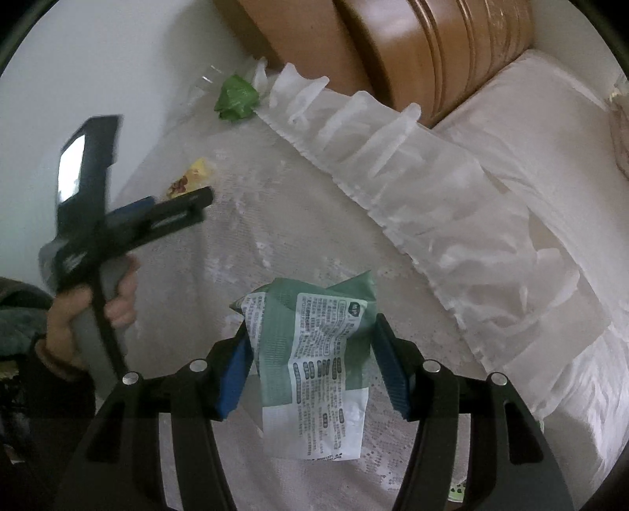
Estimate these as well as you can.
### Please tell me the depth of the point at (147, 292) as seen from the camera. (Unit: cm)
Around 23.0 cm.

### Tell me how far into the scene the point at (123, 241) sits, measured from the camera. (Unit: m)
Its depth is about 0.119 m.

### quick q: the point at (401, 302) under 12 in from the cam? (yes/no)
yes

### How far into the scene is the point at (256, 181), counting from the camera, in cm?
Close to 21.5 cm.

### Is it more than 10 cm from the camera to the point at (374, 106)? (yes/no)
yes

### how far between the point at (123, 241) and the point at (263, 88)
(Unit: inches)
Around 10.0 in.

